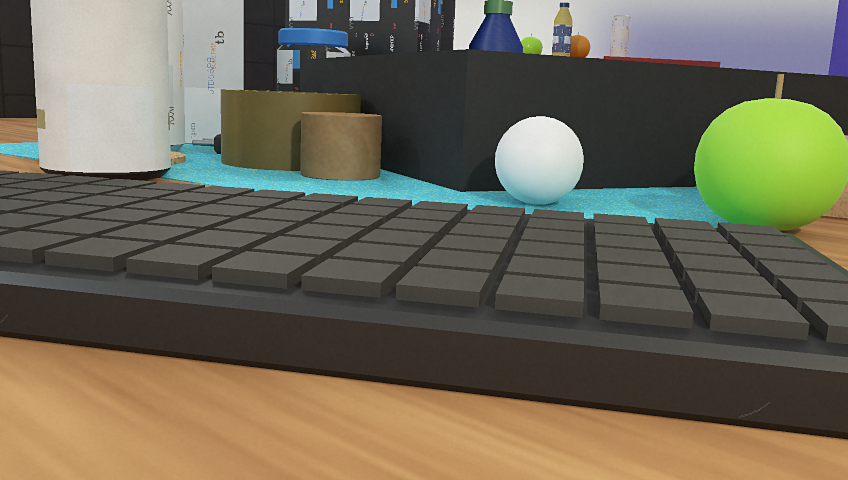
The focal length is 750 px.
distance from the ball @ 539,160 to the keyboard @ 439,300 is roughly 21.7 centimeters
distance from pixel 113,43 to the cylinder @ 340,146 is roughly 12.8 centimeters
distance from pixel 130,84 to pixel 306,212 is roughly 21.0 centimeters
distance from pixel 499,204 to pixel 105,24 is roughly 21.2 centimeters
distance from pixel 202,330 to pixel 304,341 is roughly 2.0 centimeters
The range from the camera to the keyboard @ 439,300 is 14.2 centimeters.
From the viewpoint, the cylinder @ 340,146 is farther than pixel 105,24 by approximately 6.0 centimeters.
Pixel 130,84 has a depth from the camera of 38.1 centimeters.
